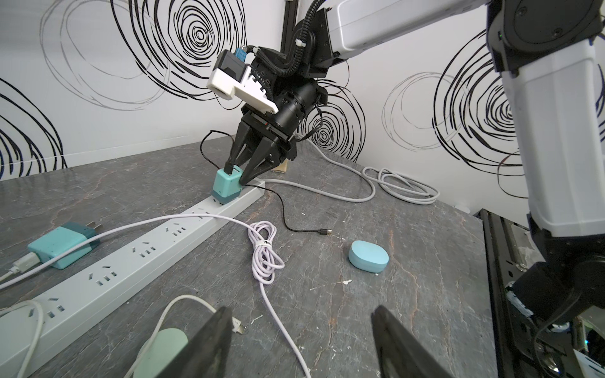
**Question:** To back off from the teal charging adapter near 227,188, should the gripper head left or right in the camera's view?
**Answer:** right

**Question:** With pixel columns counted from the left edge, is the white power strip near 85,298's column minus the centre column negative or positive?
**Answer:** negative

**Question:** If detections are sorted by top-left-origin y in ascending order, which comes first, the white power strip near 85,298 or the teal plug adapter near 68,235?
**Answer:** the teal plug adapter

**Question:** Sweeping a ruler's edge bottom-to-top across the picture, which object does it meet first, the white power strip near 85,298 or the teal charging adapter near 227,188?
**Answer:** the white power strip

**Question:** Trimming the picture from its left side, which would disappear sooner: the white power strip near 85,298 or the teal charging adapter near 227,188?
**Answer:** the white power strip

**Question:** To tow the teal plug adapter near 68,235 toward the nearer side edge of the picture, do you pull it right?
**Answer:** no

